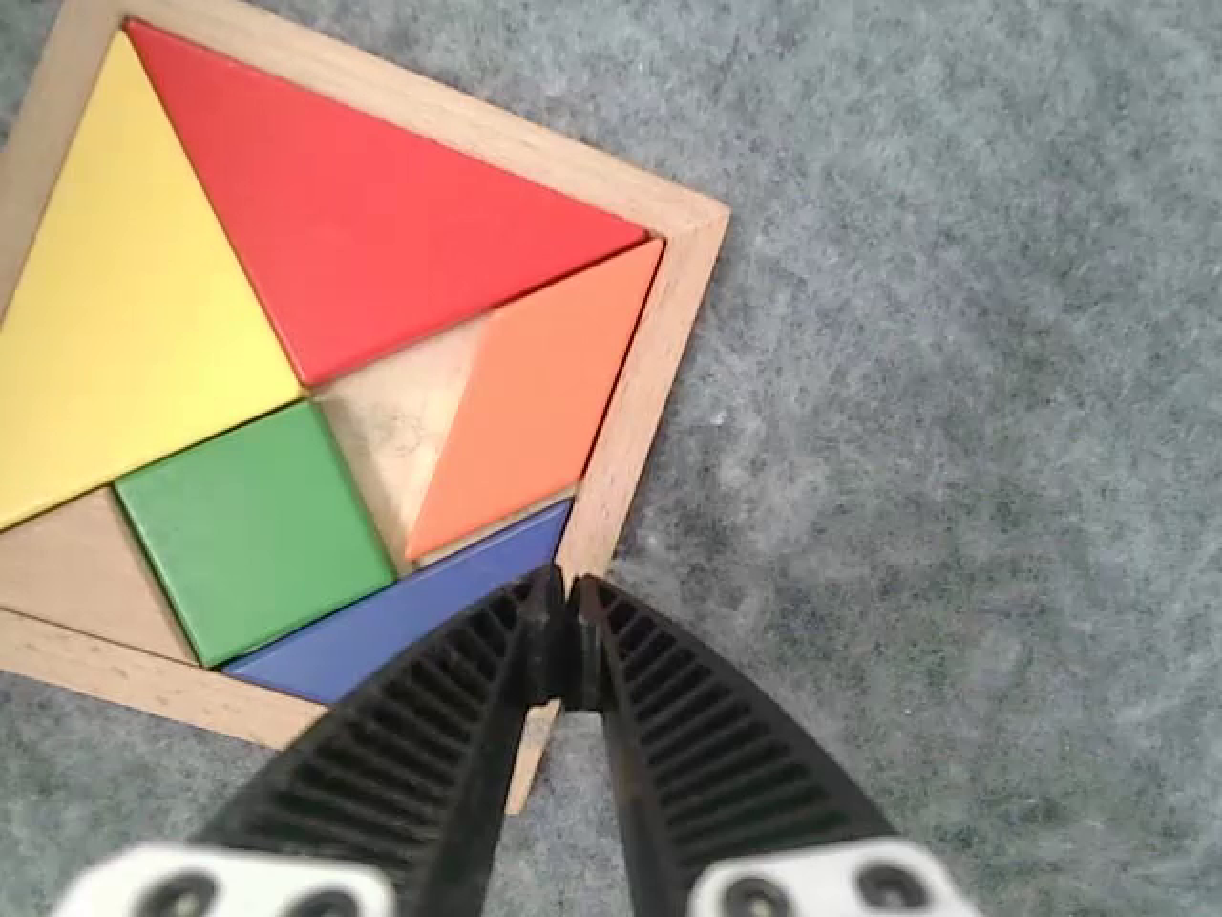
distance from camera to the yellow triangle near column 138, row 339: 0.147m
width across the green square: 0.036m
the green square range from camera: 0.150m
